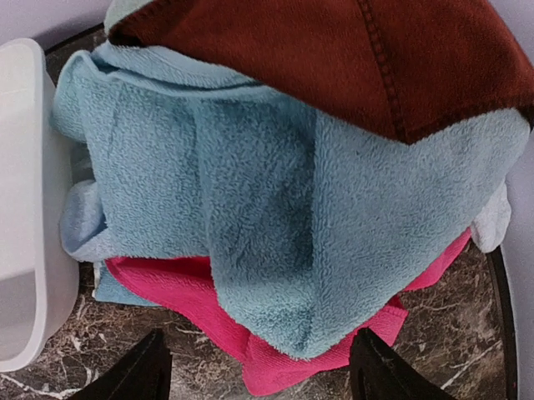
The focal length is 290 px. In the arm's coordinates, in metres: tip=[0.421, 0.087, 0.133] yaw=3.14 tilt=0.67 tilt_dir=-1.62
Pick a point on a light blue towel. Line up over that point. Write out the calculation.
Light blue towel: at (315, 214)
Spot straight below the gripper: (257, 321)
Offset right in the picture ~ 0.024 m
Offset up in the picture ~ 0.050 m
Picture right, in the arm's axes = (cos(yaw), sin(yaw)) = (cos(3.14), sin(3.14)) = (-1.000, 0.002)
Picture up, in the arm's axes = (-sin(yaw), cos(yaw)) = (-0.002, -1.000)
Move = offset right * picture right + offset up * picture up = 0.024 * (-1.000, 0.002) + 0.050 * (-0.002, -1.000) = (-0.024, -0.050) m
Goal = tip + move = (0.421, 0.087) + (-0.024, -0.050) = (0.397, 0.037) m
Distance to move = sqrt((-0.024)**2 + (-0.050)**2) = 0.055 m
Lined up before the move (within 0.02 m)? 0.055 >= 0.02, so no
